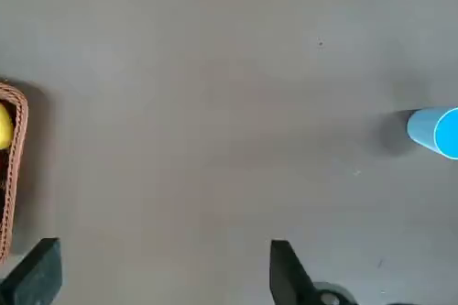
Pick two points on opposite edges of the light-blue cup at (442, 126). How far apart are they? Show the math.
Actual size ≈ 6.6 cm
Endpoints: (442, 108), (442, 154)
Size in the image = 154 - 108 = 46 px
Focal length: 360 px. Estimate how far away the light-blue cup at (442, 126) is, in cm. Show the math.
Depth = focal length · actual size / size in the image = 360 · 6.6 / 46 = 51.7 cm
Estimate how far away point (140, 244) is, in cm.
62.4
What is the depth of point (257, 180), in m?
0.60
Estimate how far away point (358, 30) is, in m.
0.56
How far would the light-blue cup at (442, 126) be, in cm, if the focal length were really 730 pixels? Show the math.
Depth = focal length · actual size / size in the image = 730 · 6.6 / 46 = 104.7 cm
